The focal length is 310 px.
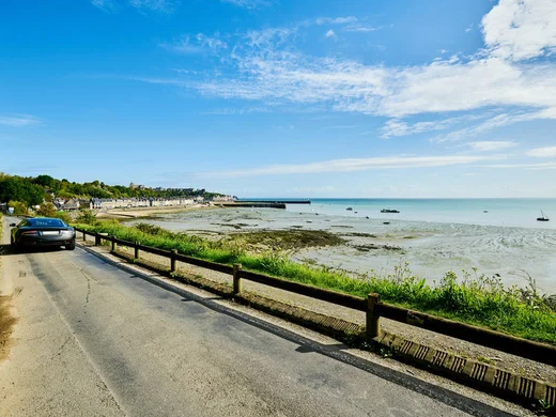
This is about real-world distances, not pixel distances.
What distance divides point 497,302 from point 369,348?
3680 millimetres

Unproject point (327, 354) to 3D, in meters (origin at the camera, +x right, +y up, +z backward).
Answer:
(0.72, -2.14, -4.59)

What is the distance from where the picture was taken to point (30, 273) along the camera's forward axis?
9.86 metres

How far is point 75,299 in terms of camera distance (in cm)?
710

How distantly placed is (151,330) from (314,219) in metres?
61.3

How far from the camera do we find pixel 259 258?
11.7 metres

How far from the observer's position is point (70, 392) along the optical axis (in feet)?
11.6

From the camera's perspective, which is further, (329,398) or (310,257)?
(310,257)

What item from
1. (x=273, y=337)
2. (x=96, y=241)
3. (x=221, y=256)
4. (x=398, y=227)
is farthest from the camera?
(x=398, y=227)

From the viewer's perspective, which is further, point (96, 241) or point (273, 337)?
point (96, 241)

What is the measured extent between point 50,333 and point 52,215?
113 feet

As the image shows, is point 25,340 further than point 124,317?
No

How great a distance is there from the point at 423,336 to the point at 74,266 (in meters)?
11.1

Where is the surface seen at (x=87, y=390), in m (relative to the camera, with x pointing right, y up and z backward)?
(-2.26, -2.16, -3.59)

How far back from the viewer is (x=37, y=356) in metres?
4.41

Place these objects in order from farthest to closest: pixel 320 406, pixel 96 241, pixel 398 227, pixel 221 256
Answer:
1. pixel 398 227
2. pixel 96 241
3. pixel 221 256
4. pixel 320 406

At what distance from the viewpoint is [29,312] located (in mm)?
6282

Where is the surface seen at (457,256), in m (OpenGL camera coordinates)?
(12.92, -3.48, -23.16)

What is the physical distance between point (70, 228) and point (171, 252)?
304 inches

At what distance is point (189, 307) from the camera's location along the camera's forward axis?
6.65 metres

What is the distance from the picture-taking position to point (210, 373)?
3999 millimetres

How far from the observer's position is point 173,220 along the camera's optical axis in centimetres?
6413

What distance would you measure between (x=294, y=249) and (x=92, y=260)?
656 inches
